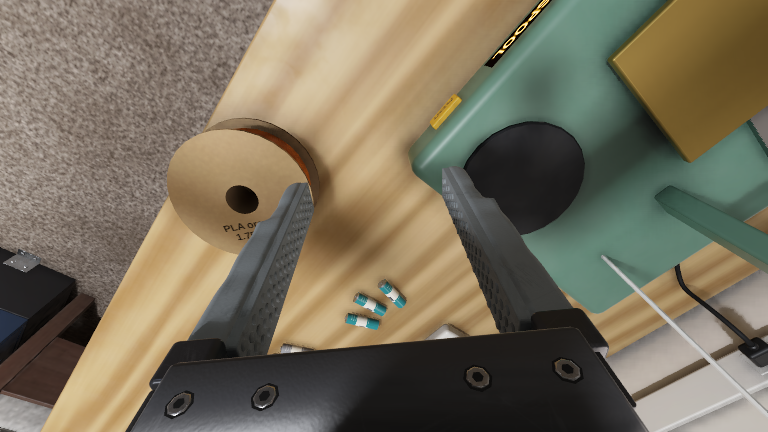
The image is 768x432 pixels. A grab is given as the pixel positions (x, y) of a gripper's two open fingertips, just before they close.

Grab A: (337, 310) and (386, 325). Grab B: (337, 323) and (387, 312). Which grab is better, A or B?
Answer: A

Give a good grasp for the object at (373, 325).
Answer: [[333, 309], [390, 326]]

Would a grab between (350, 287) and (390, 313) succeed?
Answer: Yes

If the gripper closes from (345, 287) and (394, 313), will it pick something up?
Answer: Yes

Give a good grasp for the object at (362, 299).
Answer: [[363, 311], [378, 290]]

